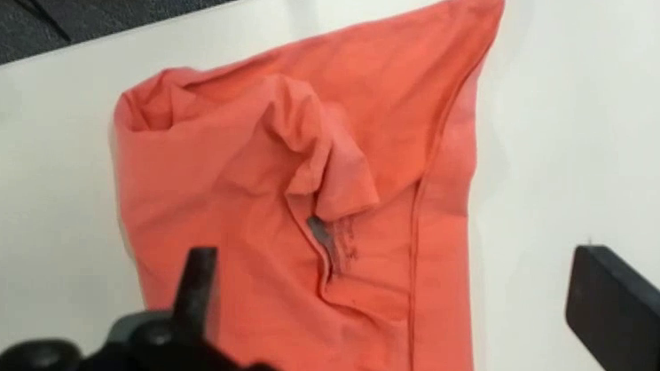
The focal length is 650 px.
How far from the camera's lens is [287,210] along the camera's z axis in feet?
1.736

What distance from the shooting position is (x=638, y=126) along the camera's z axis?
58.6 cm

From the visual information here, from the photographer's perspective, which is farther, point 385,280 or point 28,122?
point 385,280

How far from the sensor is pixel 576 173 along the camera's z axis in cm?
58.9

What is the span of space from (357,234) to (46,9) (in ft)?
2.967

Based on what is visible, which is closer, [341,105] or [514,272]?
[341,105]

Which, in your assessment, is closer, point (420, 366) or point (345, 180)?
point (345, 180)

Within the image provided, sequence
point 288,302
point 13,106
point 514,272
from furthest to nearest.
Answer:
point 514,272, point 288,302, point 13,106

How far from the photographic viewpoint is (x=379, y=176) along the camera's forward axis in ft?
1.766

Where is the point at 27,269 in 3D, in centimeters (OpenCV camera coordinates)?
(-25.1, 7.0, 51.9)

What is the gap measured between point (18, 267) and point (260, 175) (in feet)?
0.712

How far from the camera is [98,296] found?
0.536m

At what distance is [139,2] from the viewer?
1.198m

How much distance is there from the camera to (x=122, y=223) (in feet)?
1.719

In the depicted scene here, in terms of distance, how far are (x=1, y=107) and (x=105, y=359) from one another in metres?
0.438

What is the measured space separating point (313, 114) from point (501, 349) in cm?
30.5

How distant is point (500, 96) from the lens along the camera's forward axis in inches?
21.81

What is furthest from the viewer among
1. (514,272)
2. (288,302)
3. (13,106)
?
(514,272)

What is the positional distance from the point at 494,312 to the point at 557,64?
226 millimetres

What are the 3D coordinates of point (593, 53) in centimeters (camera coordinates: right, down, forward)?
(21.4, -10.8, 55.7)

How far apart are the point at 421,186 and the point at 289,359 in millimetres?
186

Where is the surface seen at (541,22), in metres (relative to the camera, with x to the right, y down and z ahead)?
(0.168, -0.130, 0.540)

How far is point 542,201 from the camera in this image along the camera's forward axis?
0.590m
